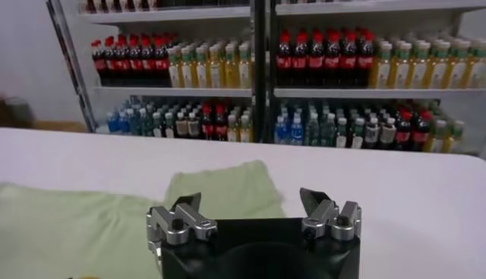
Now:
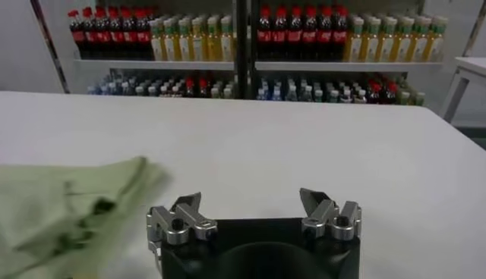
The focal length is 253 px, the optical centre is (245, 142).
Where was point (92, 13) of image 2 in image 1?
[113, 42]
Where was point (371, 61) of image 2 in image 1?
[401, 87]
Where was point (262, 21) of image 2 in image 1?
[281, 47]
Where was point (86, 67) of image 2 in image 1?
[107, 93]
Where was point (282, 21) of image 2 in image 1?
[302, 47]
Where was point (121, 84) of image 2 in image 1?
[139, 110]
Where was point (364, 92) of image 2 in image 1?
[393, 120]
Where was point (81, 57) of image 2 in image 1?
[102, 85]
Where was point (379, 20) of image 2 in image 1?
[409, 45]
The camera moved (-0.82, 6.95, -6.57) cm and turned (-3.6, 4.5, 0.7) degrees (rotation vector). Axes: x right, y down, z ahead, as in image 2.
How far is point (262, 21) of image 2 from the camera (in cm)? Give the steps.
Same point in image 1: (281, 47)
Lens distortion: small
With the camera's turn undone = (281, 47) rotated by (3.6, -4.5, -0.7) degrees = (260, 29)
Parallax in y = 29 - 21 = 8 px, too small to triangulate
Depth ≈ 116.8 cm
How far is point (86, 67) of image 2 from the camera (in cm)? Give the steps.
Same point in image 1: (107, 93)
Lens distortion: small
With the camera's turn undone = (107, 93) rotated by (3.6, -4.5, -0.7) degrees = (77, 75)
Parallax in x = 77 - 86 = -9 px, too small to triangulate
Depth ≈ 134.8 cm
